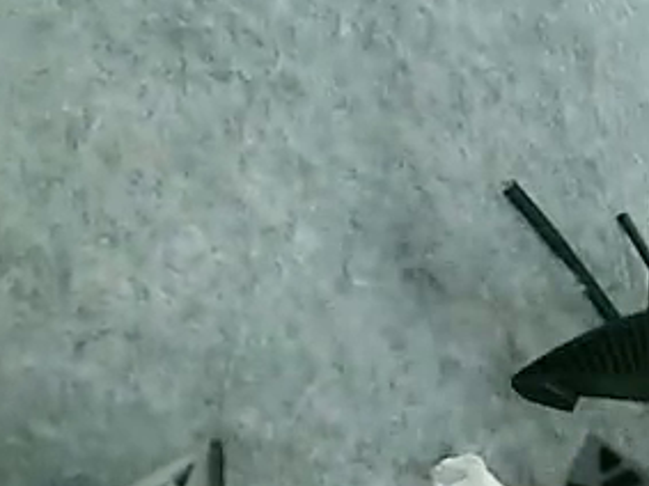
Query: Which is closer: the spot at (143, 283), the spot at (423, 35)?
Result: spot at (143, 283)
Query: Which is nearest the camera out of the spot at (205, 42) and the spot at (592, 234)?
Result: spot at (205, 42)
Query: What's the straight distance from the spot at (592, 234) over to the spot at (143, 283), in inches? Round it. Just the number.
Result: 8
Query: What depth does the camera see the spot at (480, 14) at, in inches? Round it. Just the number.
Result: 15
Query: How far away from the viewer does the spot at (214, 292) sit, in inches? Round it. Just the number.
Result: 9
